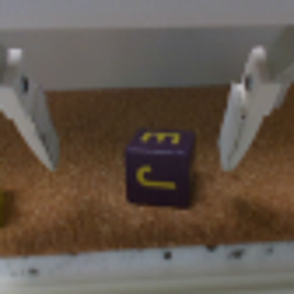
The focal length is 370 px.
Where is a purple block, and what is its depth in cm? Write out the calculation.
Pixel: (159, 162)
Edges: (127, 168), (190, 168)
Size in the image = 190 - 127 = 63 px
Actual size: about 3.4 cm
Distance from the camera = focal length * actual size / size in the image = 370 * 3.4 / 63 = 20.0 cm
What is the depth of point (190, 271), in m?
0.18
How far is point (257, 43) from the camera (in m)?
0.46
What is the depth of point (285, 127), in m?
0.32
